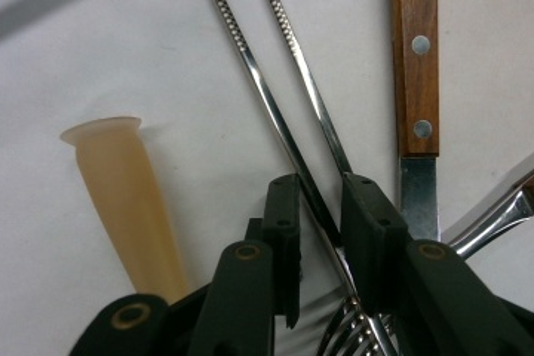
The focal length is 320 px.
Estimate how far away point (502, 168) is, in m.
0.124
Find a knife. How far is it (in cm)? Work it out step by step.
Position in the image: (414, 166)
Endpoints: (397, 120), (438, 119)
Apparent size = √((438 − 397)² + (120 − 119)²) = 41 px
Real size ≈ 1.4 cm
Distance from the camera = focal length × real size / apparent size = 320 × 1.4 / 41 = 10.9 cm
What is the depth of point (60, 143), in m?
0.099
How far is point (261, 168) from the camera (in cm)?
10.9
